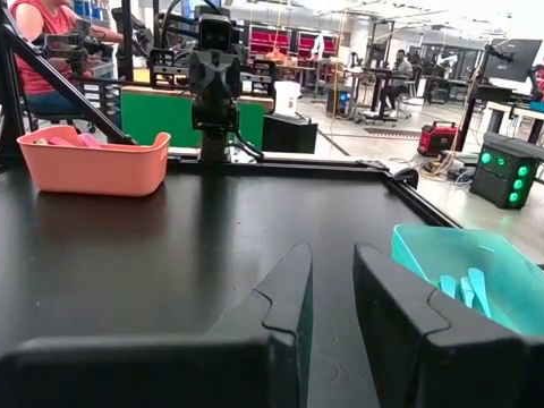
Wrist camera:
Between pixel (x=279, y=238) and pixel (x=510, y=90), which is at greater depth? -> Pixel (x=510, y=90)
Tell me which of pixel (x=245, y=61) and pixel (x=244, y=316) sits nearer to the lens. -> Pixel (x=244, y=316)
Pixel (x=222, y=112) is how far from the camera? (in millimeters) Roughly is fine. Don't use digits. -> Seven hundred one millimetres
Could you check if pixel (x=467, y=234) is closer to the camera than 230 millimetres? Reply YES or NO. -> NO
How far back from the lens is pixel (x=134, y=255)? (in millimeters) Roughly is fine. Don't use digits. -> Four hundred twenty millimetres
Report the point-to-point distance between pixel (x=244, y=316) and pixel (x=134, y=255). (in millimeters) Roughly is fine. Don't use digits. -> Three hundred eighty-two millimetres
